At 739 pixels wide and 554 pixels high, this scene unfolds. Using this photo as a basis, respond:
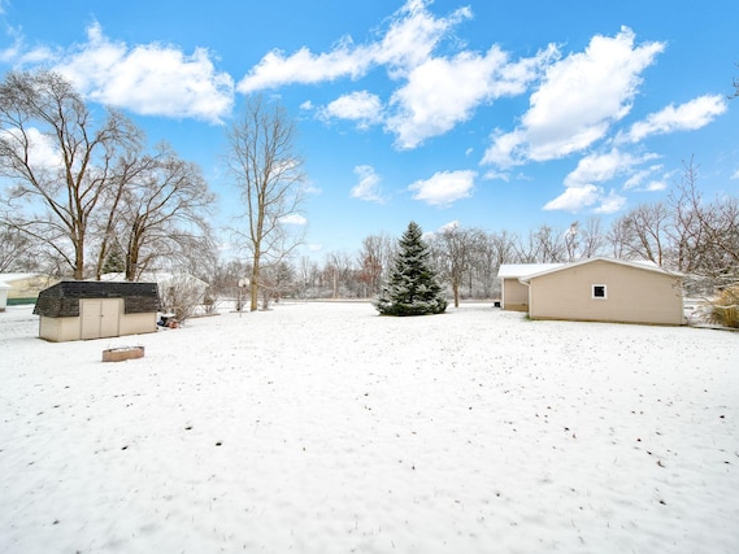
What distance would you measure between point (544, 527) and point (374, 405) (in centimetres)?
336

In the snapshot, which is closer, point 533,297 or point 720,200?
point 720,200

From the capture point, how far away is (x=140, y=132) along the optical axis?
66.0 feet

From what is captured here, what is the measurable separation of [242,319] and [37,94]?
16828mm

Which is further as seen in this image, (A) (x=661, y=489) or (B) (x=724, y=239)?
(B) (x=724, y=239)

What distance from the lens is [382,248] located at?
61.2m

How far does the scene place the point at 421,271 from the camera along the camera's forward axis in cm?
2285

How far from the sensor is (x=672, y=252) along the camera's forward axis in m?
13.2

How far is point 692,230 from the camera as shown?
312 inches

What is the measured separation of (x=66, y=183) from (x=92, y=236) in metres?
3.56

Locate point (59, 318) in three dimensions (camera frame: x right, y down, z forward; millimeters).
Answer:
(-13091, 1750, 13331)

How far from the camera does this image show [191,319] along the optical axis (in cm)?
2311

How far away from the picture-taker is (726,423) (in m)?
5.30

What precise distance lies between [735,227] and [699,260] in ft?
4.22

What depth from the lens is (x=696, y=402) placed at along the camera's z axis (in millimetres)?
6169

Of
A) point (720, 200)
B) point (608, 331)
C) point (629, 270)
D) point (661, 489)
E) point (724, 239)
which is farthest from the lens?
point (629, 270)

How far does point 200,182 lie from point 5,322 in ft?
51.6

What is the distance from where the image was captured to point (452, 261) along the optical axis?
38309 mm

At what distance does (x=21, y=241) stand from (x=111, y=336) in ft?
30.9

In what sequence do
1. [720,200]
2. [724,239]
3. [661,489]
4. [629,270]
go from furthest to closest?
[629,270] → [720,200] → [724,239] → [661,489]

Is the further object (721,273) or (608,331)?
(608,331)

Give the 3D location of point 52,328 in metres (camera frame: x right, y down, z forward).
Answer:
(-13.73, 2.25, 13.69)

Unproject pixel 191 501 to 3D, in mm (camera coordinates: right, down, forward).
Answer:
(-1870, 2361, 3364)
